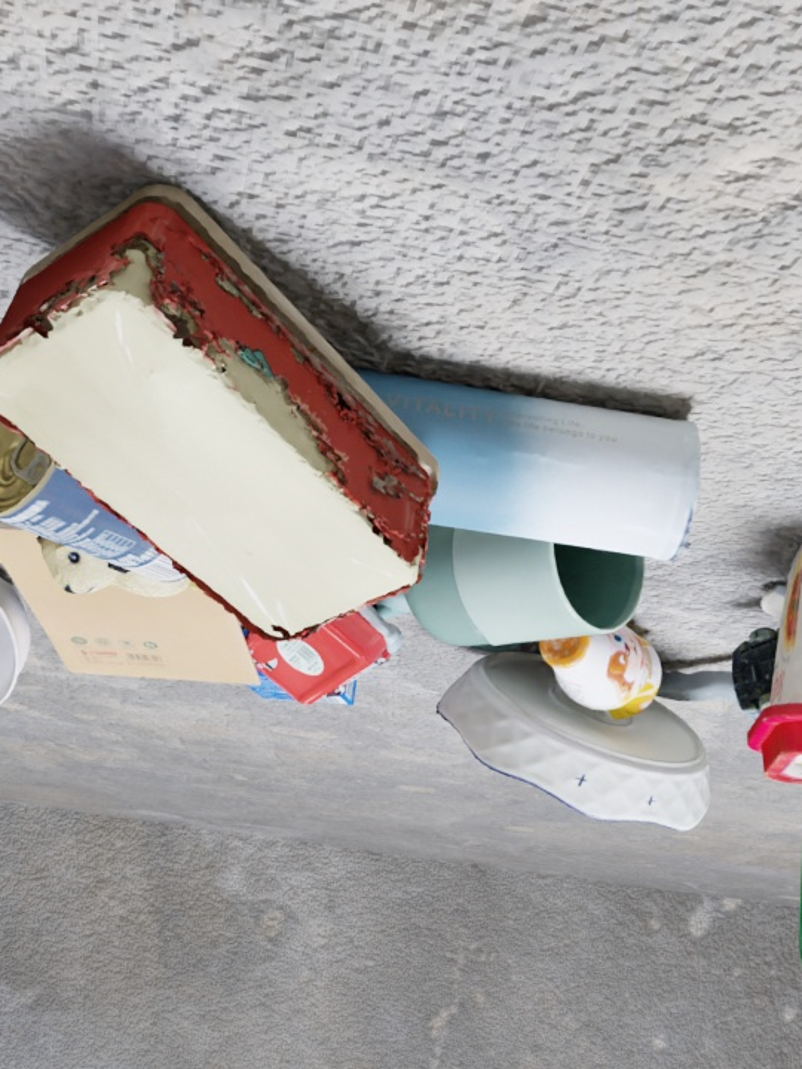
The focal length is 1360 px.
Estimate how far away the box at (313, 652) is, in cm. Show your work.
Opposite edges: (257, 671), (397, 640)
Real size ≈ 9.9 cm
Size in pixels = √((397 - 257)² + (671 - 640)²) = 143 px
Depth = focal length · real size / size in pixels = 1360 · 9.9 / 143 = 94.2 cm
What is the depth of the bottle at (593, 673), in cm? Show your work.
Opposite edges: (542, 658), (660, 659)
Real size ≈ 8.0 cm
Size in pixels = √((660 - 542)² + (659 - 658)²) = 118 px
Depth = focal length · real size / size in pixels = 1360 · 8.0 / 118 = 92.2 cm
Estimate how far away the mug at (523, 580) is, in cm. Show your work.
Opposite edges: (414, 586), (632, 616)
Real size ≈ 11.5 cm
Size in pixels = √((632 - 414)² + (616 - 586)²) = 220 px
Depth = focal length · real size / size in pixels = 1360 · 11.5 / 220 = 71.1 cm
